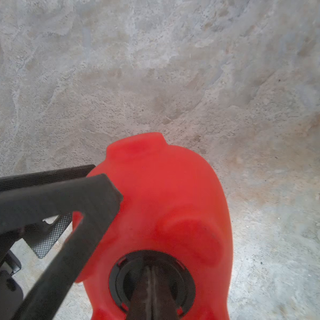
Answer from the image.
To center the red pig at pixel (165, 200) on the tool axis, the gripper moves 7 mm right and 38 mm up.
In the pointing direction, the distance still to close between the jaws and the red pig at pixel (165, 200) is 7 mm.
